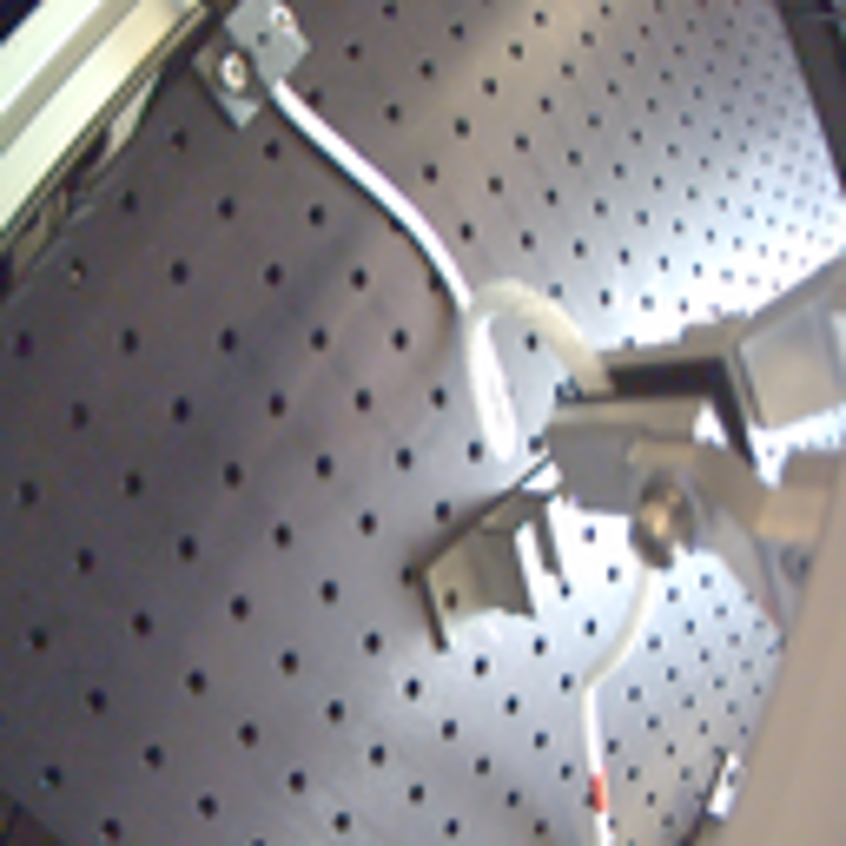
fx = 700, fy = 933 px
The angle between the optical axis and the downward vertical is 34 deg.
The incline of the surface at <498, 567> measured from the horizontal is 88 deg.
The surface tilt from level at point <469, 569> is 3 deg.
